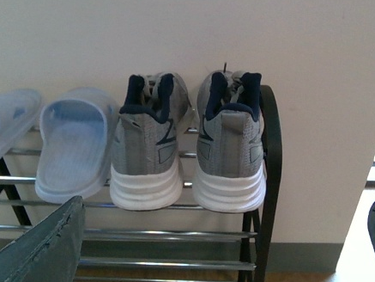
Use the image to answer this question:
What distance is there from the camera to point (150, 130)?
0.362 metres

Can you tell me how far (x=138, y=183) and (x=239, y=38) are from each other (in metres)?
0.300

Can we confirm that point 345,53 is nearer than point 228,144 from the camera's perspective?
No

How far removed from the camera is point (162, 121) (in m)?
0.368

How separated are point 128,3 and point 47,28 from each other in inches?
5.61

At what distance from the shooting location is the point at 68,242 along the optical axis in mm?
88

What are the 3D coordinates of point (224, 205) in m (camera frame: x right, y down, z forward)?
(0.040, 0.069, 0.370)

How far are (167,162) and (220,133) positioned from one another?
0.070 metres

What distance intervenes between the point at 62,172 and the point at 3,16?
0.305 meters

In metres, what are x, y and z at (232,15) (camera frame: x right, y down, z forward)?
(0.070, -0.195, 0.521)

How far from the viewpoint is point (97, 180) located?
40.5 centimetres

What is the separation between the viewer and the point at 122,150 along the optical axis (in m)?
0.375

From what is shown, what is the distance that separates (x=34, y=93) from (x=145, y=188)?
0.301m

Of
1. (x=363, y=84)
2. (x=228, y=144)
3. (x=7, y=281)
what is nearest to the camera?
(x=7, y=281)

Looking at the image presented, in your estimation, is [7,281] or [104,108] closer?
[7,281]

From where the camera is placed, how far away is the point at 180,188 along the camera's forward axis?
0.407 m

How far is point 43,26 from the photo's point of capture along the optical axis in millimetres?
550

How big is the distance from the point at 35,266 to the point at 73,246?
0.66 inches

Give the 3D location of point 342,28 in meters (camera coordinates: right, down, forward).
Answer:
(0.245, -0.178, 0.523)

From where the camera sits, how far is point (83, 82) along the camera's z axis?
60.0cm

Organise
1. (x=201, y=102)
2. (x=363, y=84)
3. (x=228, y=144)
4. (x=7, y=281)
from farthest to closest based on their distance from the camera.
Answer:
(x=363, y=84) → (x=201, y=102) → (x=228, y=144) → (x=7, y=281)

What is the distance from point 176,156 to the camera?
0.402 m

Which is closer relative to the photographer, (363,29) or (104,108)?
(104,108)
